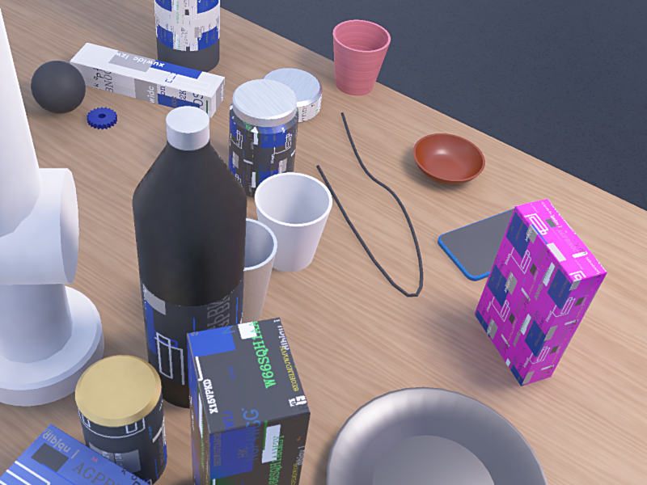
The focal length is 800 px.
Operator: Which sits closer to the camera, the surface at x=617, y=79 or the cup near x=293, y=208, in this frame? Reply in plain English.
Robot: The cup near x=293, y=208, it seems.
Operator: Please tell me the depth of the jar near x=262, y=132 as seen from the camera. A rough figure will do. Reply in plain English.
Robot: It's roughly 885 millimeters from the lens.
Operator: Which lies at a shorter distance from the camera: the box near x=246, y=406 or the bowl near x=448, y=158? Reply in plain English.
Robot: It looks like the box is nearer.
Operator: What depth does the camera see the surface at x=317, y=284 at? A rough figure will do. Reply in plain English.
Robot: About 881 millimeters.
